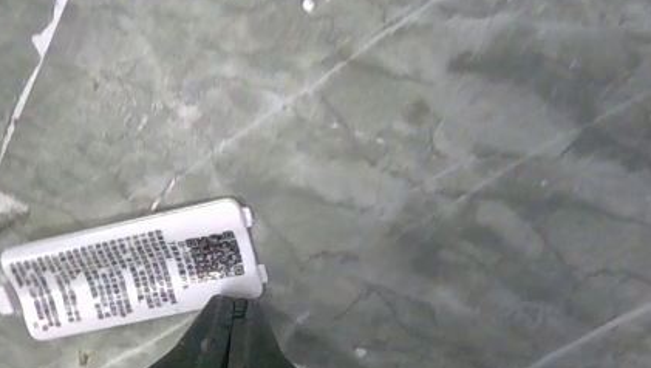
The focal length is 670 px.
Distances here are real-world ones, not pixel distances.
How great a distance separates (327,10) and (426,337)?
2.86 inches

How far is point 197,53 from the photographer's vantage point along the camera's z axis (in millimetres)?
133

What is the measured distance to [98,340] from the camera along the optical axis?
15.7cm

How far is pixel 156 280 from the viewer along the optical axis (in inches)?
5.91

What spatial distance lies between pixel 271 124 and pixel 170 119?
2.1 cm

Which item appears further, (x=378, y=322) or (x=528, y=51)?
(x=378, y=322)

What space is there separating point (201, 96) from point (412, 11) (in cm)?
4.4

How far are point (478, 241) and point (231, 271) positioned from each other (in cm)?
5.3

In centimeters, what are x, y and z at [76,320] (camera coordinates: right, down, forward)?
(-6.0, 3.3, 15.5)

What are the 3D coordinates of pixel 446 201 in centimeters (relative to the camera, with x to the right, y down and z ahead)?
(2.4, 0.4, 13.8)

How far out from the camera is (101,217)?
147 millimetres

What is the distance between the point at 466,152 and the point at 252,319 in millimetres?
53

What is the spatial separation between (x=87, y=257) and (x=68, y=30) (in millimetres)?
51

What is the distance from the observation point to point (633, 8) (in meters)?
0.124

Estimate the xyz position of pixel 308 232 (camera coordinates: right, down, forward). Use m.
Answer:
(-0.004, 0.010, 0.143)

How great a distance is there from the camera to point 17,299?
0.156m

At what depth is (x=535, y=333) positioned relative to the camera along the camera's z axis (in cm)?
14.6

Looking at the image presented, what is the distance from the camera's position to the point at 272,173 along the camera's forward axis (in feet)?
0.459

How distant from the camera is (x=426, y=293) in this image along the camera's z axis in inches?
5.71
